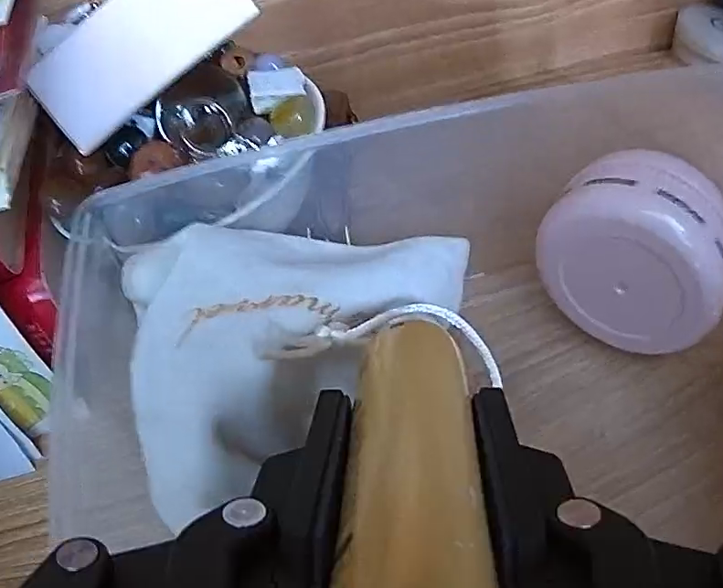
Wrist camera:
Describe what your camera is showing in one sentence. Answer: A black two-jaw gripper holds a yellowish-brown cylindrical object with a white cord over a clear plastic bin containing a white cloth pouch and a round pink case, with a bowl of assorted beads or stones and other items outside the bin.
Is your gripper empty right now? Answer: No, it isn't.
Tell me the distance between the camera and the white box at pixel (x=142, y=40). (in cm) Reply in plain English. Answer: The white box at pixel (x=142, y=40) is at a depth of 14.7 cm.
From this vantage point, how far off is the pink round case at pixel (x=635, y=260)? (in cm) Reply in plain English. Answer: The pink round case at pixel (x=635, y=260) lies at roughly 14.0 cm from the camera.
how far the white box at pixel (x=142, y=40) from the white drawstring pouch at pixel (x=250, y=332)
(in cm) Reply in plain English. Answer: The distance of the white box at pixel (x=142, y=40) from the white drawstring pouch at pixel (x=250, y=332) is about 9.6 cm.
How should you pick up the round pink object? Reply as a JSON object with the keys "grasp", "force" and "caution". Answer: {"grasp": "free the gripper first, then close the jaws on opposite sides of its rounded edge", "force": "gentle but firm", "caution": "its smooth curved surface may slip, so lift slowly and avoid hitting the bin wall"}
